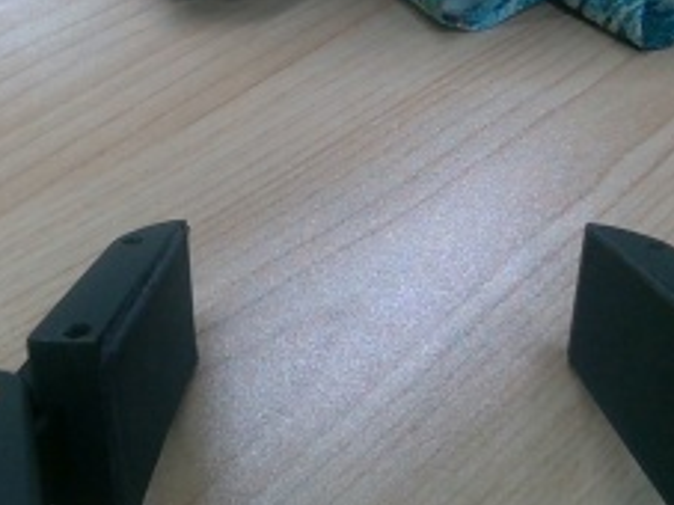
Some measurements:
Give me the range from the camera to pixel (209, 164). Report lengths in mm.
=> 127
What depth does the camera see pixel (274, 307) at in mm?
=> 110
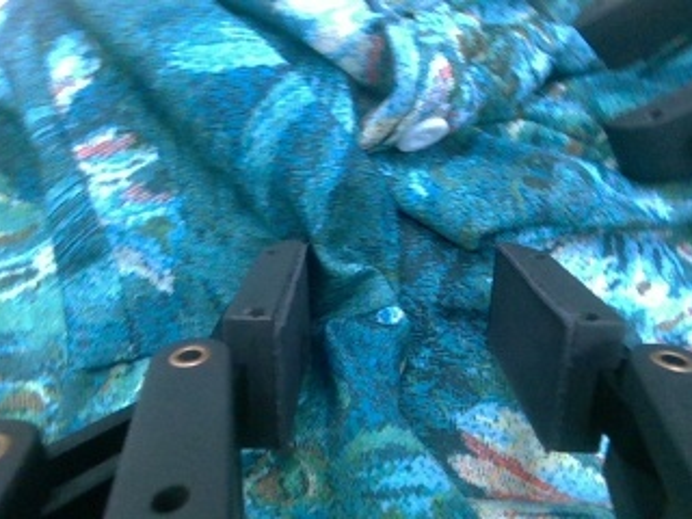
Give me the range from the camera to pixel (340, 102). Report lengths in mm.
=> 106
What depth does the camera see pixel (677, 128) at in mm?
=> 109
